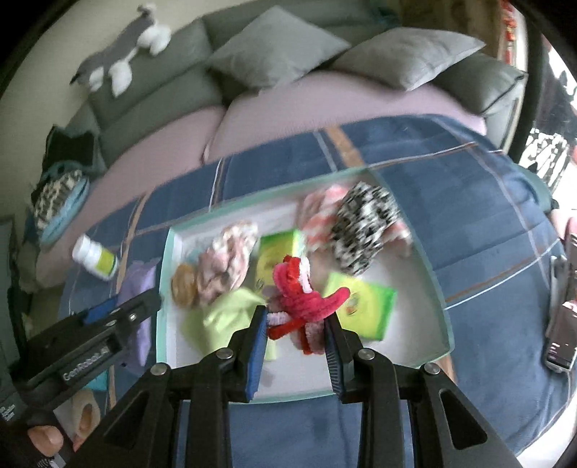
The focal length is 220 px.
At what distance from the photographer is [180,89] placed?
684 millimetres

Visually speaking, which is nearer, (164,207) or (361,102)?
(164,207)

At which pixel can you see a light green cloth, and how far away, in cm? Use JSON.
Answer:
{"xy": [224, 313], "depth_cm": 20.0}

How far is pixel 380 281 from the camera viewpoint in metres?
0.209

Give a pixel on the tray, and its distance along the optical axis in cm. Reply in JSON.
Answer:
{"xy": [433, 288], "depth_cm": 16.9}

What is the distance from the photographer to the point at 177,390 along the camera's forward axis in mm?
59

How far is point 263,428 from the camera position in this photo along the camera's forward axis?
0.163 metres

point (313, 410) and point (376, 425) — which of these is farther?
point (313, 410)

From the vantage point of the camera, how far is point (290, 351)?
0.655 feet

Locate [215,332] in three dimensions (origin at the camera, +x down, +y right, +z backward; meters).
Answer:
(0.075, -0.073, -0.195)

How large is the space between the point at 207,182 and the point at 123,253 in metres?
0.224

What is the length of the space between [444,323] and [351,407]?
0.362ft

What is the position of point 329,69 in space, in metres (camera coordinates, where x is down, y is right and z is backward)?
(-0.663, 0.133, -0.583)

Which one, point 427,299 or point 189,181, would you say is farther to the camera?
point 189,181

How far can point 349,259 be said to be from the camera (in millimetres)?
195

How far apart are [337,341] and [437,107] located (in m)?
0.603

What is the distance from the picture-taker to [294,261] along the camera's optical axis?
119mm

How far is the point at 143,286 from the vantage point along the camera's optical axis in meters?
0.151

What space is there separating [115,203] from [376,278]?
27.88 inches
